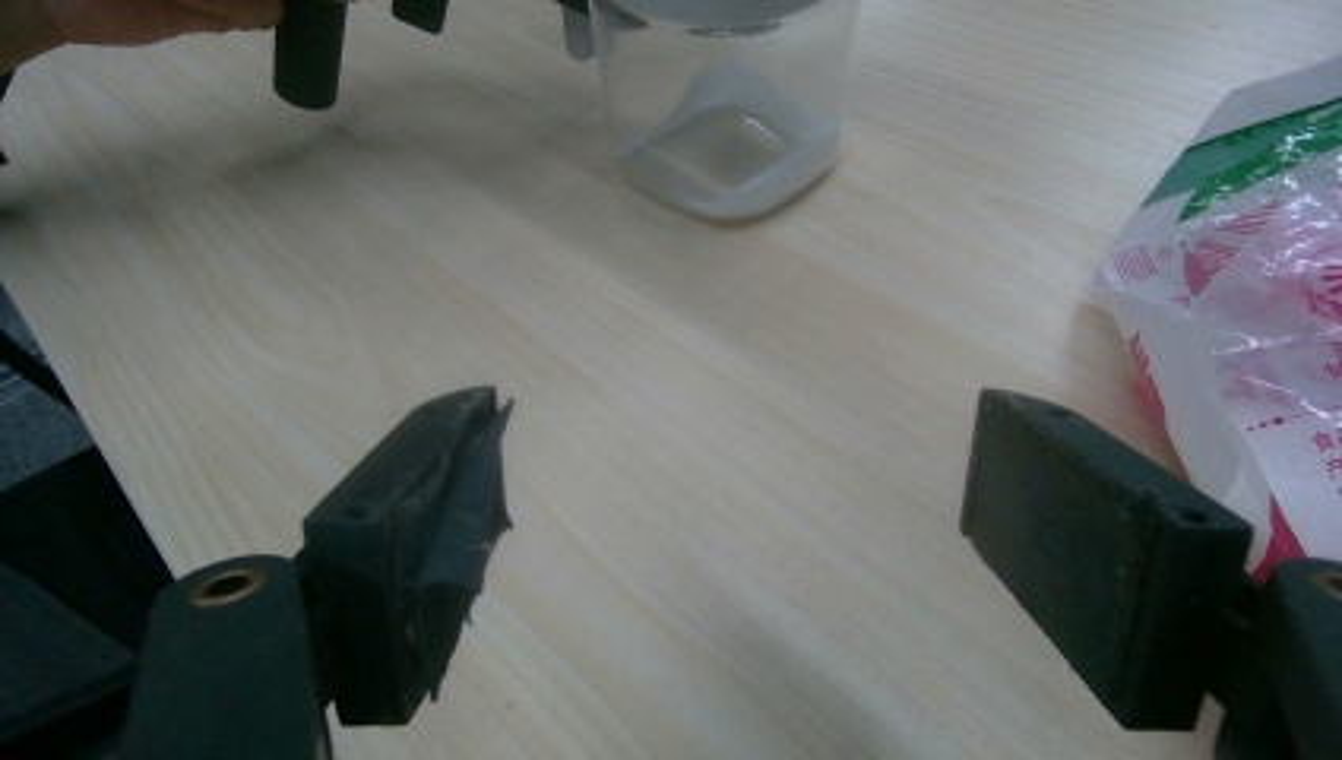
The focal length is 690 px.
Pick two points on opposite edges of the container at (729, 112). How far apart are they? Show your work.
Physical span ≈ 8.3 cm
Edge pixels: (606, 112), (843, 112)
Span in pixels = 843 − 606 = 237 px
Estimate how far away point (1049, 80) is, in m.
0.286
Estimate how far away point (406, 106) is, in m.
0.314
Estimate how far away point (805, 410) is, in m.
0.188
